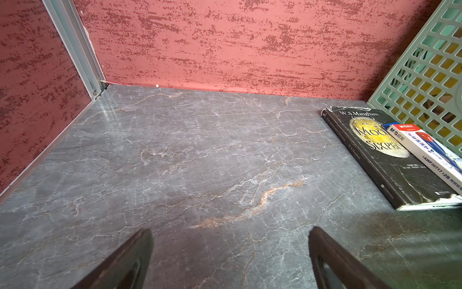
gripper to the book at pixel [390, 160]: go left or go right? Right
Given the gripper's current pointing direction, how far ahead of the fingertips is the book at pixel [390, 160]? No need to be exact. 7 in
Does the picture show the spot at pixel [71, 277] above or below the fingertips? Below
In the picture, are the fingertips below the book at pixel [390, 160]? Yes
